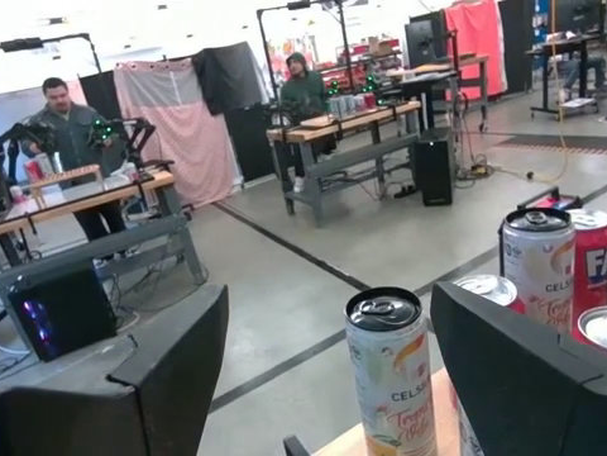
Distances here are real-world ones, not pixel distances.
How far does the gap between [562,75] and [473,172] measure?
97.78 inches

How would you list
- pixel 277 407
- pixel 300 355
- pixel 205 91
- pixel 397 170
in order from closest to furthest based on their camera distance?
pixel 277 407 → pixel 300 355 → pixel 397 170 → pixel 205 91

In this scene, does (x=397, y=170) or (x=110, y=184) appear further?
(x=397, y=170)

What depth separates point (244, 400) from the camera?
186.6 cm

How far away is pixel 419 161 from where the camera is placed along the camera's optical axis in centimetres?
348.6

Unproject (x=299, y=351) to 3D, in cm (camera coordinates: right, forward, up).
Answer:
(-2.4, 212.5, -64.1)

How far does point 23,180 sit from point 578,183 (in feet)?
13.725

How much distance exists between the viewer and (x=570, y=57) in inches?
197.88

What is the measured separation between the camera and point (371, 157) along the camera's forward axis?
364.5 cm

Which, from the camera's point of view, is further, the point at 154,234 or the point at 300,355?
the point at 154,234

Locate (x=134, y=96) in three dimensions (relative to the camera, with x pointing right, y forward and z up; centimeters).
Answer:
(-197.4, 474.4, 152.9)

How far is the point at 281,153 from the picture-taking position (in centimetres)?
395.4

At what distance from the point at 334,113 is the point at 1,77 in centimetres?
283.0

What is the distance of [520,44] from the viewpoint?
5489 millimetres

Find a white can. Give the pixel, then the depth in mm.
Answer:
(392, 367), 274 mm

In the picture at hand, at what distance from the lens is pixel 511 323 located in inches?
3.13

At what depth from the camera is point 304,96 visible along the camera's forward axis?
12.111 ft

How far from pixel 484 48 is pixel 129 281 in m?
5.040
